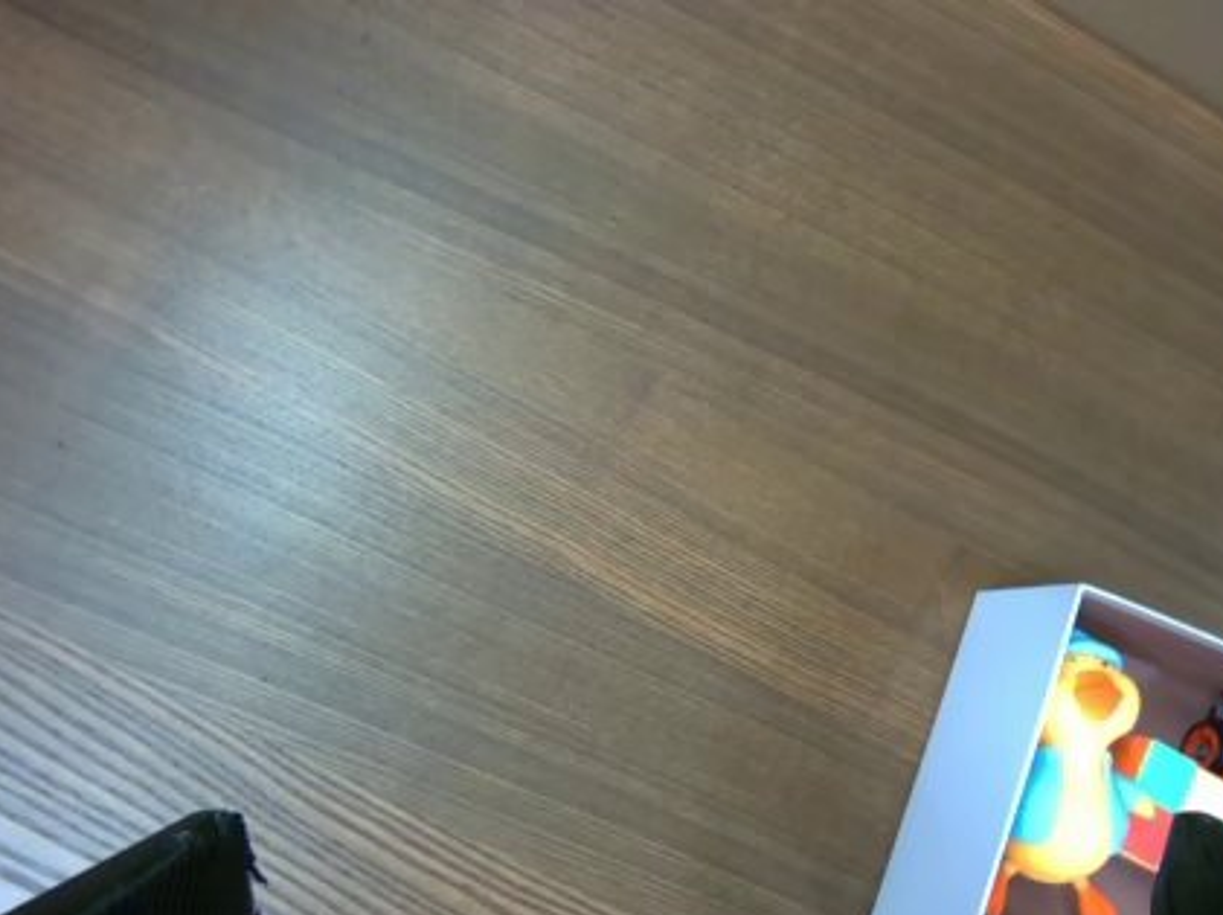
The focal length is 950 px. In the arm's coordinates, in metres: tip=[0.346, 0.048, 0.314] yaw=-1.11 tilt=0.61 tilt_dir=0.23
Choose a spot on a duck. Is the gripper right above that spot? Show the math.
Duck: pixel (1079, 800)
Going straight down, the gripper lands at: (587, 698)
Gap right in the picture ≈ 0.191 m
Gap up in the picture ≈ -0.037 m
Picture right, in the arm's axes = (cos(yaw), sin(yaw)) = (cos(-1.11), sin(-1.11)) = (0.445, -0.896)
Picture up, in the arm's axes = (-sin(yaw), cos(yaw)) = (0.896, 0.445)
Move = gap right × picture right + gap up × picture up = 0.191 × (0.445, -0.896) + (-0.037) × (0.896, 0.445) = (0.052, -0.188) m
New position = tip + move = (0.346, 0.048) + (0.052, -0.188) = (0.398, -0.140) m
Distance to move = √(0.052² + (-0.188)²) = 0.195 m
Lined up (within 0.02 m)? 0.195 ≥ 0.02, so no
